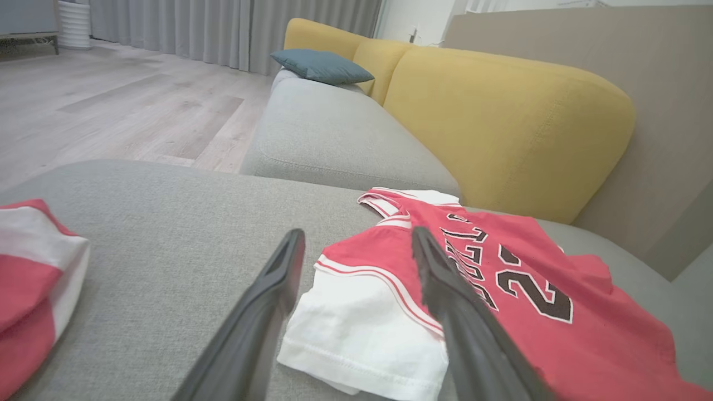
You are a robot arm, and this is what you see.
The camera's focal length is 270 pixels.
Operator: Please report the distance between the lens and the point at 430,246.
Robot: around 91 mm
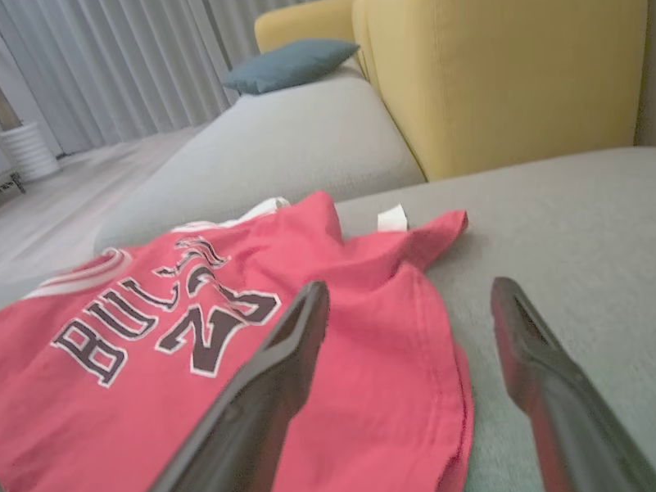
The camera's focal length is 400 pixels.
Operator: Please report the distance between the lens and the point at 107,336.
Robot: around 313 mm
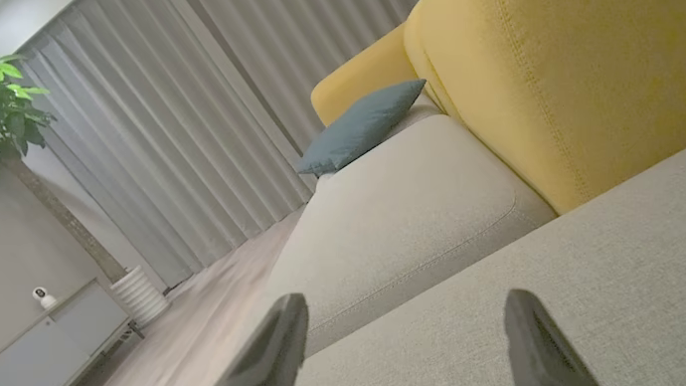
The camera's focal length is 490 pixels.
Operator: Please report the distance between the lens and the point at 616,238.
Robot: around 353 mm
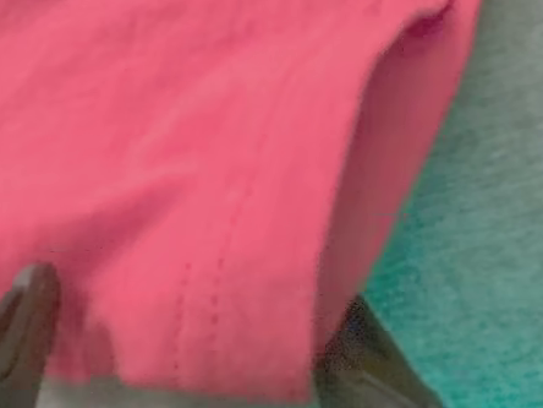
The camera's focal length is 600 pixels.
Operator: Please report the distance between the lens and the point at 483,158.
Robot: around 106 mm
